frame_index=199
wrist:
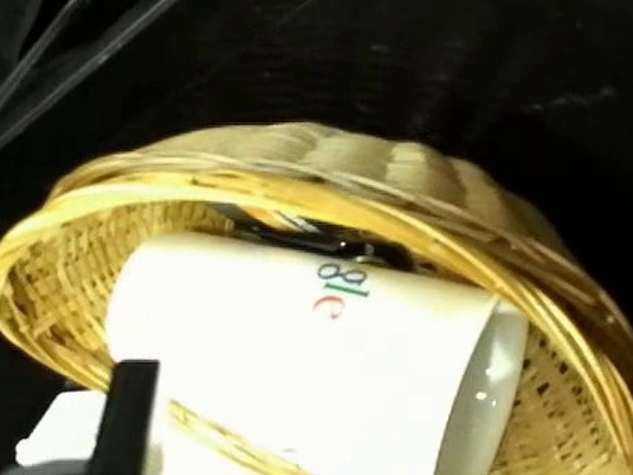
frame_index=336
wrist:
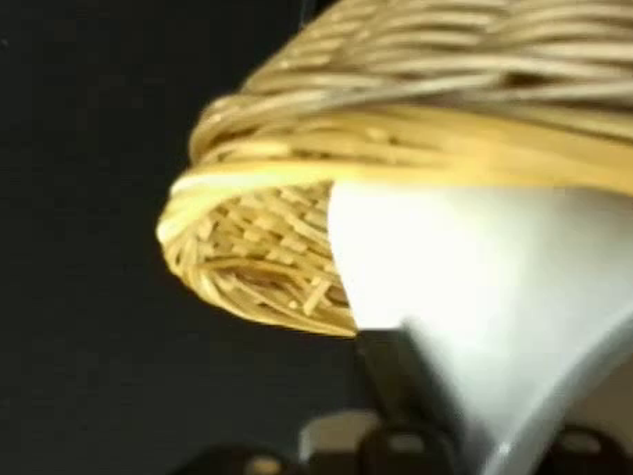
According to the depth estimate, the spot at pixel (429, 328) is 16.1 centimetres from the camera.
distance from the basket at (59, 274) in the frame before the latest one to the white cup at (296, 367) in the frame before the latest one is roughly 10.3 centimetres
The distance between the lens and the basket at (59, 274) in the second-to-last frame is 36.7 centimetres.
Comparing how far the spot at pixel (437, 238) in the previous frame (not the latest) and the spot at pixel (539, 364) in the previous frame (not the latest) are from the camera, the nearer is the spot at pixel (437, 238) in the previous frame (not the latest).
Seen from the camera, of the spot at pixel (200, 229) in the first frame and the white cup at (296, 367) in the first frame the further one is the spot at pixel (200, 229) in the first frame.
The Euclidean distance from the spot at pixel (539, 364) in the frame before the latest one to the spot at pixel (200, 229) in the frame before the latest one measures 13.5 centimetres.
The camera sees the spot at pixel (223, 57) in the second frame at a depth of 51.1 centimetres.
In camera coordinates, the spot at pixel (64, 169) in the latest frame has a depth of 49.2 centimetres.
